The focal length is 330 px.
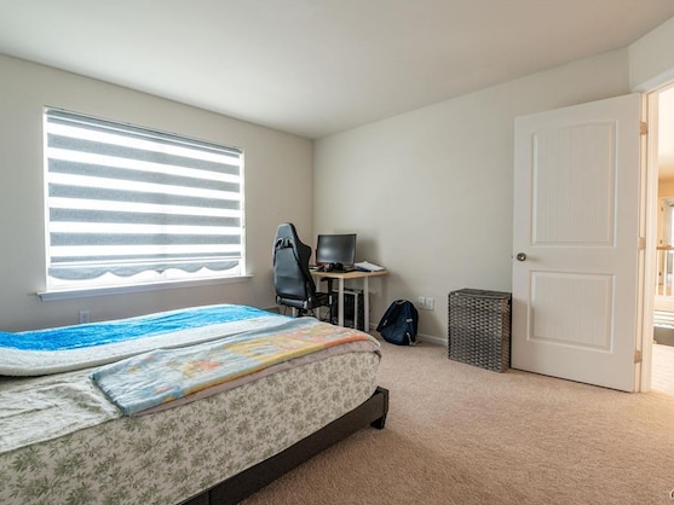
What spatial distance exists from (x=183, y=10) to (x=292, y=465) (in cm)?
246

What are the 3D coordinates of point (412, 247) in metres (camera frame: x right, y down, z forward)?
(0.79, -0.06, 3.58)

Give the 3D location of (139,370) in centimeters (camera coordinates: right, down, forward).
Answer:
(-75, 45, 125)

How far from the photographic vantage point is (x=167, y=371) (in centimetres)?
123

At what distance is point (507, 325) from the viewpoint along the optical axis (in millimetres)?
2751

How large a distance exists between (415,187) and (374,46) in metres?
1.52

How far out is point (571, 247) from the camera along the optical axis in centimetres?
252

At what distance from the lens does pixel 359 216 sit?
13.2 feet

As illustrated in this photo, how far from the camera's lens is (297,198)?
4.31 m

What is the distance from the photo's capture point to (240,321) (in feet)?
6.55

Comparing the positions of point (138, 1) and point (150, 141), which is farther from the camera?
point (150, 141)

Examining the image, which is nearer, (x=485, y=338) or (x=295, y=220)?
(x=485, y=338)

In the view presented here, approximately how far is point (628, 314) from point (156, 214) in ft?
12.6

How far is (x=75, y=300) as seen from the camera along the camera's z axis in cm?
264

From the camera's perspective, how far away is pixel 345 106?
338cm

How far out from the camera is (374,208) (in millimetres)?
3889

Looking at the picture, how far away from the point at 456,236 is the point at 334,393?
2.21 m

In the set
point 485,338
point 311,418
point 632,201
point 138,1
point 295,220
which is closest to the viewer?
point 311,418

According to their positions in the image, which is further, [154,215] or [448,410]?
[154,215]

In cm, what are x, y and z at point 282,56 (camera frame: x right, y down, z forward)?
(-40, -142, 241)

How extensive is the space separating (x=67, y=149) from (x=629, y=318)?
14.2ft

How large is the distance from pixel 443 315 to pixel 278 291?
1.64 meters

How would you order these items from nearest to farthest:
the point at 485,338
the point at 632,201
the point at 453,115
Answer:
the point at 632,201
the point at 485,338
the point at 453,115
